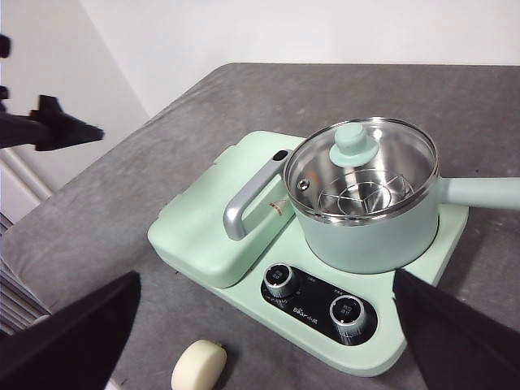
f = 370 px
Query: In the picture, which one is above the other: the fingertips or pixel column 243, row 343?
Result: The fingertips
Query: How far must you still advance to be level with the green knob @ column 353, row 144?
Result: 231 millimetres
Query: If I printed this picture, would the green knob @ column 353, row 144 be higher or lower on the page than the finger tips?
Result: Higher
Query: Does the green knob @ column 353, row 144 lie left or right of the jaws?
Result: Right
